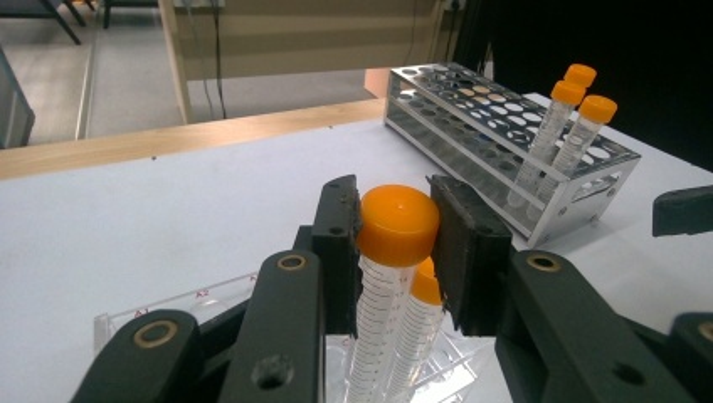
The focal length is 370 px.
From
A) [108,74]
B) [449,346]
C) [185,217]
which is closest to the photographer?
[449,346]

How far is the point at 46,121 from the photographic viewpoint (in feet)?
5.756

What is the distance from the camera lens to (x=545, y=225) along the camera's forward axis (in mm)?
297

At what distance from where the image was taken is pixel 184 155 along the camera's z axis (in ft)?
1.231

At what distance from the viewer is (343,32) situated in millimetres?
1564

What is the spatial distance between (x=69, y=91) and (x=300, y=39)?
4.921 ft

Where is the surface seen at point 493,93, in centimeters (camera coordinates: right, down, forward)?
(14.9, -11.8, 39.5)

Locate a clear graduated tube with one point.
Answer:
(382, 303)

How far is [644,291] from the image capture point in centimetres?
28.5

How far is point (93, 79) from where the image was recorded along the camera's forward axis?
222.9cm

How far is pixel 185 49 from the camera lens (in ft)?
4.492

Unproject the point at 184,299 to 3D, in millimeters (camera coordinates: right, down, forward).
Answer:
(-113, 64, 238)

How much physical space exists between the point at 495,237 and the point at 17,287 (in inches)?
11.66

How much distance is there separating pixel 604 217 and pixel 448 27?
163.8 cm

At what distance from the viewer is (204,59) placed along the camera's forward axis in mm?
1405

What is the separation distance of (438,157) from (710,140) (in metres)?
0.901

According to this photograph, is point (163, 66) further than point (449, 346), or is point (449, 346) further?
point (163, 66)

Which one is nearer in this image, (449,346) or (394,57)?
(449,346)
